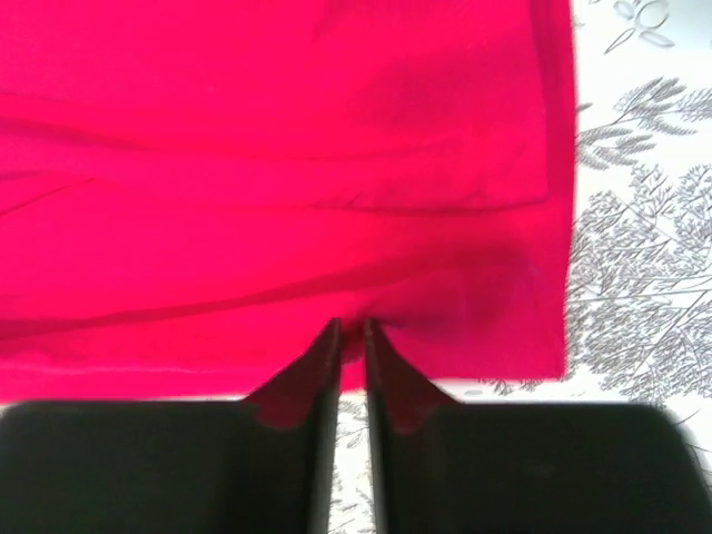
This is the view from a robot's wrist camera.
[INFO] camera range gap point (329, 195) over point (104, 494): 5.5 inches
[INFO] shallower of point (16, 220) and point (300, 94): point (300, 94)
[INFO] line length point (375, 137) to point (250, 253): 3.1 inches
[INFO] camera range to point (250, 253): 7.9 inches
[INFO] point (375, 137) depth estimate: 6.4 inches
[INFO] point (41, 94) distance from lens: 7.2 inches
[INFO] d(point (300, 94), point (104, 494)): 6.2 inches
